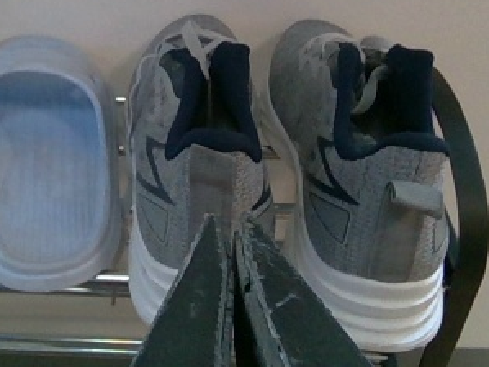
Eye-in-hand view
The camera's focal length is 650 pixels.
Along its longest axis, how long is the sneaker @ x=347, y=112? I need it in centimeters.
About 18.3 cm.

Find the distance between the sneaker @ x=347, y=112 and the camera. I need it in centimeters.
About 34.0 cm.

